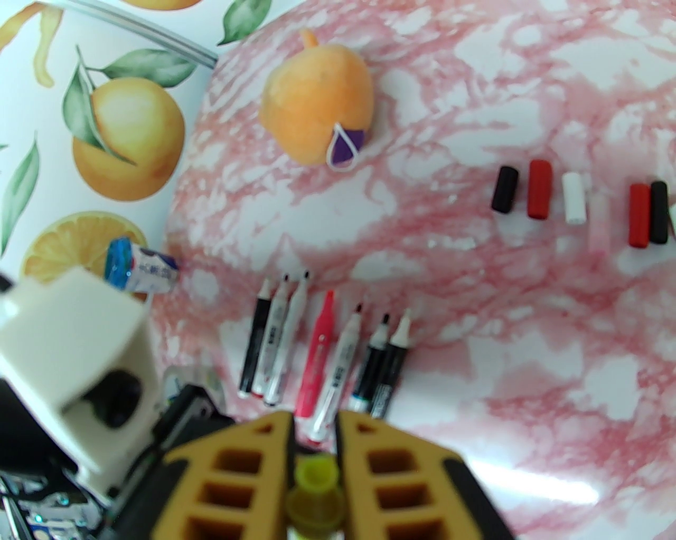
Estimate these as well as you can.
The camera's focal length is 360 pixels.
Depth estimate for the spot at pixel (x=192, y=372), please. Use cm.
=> 39.8
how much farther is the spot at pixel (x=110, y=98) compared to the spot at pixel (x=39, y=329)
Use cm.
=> 52.6
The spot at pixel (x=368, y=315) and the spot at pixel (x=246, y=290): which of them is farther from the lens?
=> spot at pixel (x=246, y=290)
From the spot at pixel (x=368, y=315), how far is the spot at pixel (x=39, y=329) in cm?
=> 24.5
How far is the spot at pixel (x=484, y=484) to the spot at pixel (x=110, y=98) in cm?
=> 84.3
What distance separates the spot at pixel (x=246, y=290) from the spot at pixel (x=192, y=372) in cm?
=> 12.8
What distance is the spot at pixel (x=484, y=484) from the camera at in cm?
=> 17.7
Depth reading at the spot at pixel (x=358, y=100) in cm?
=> 26.3
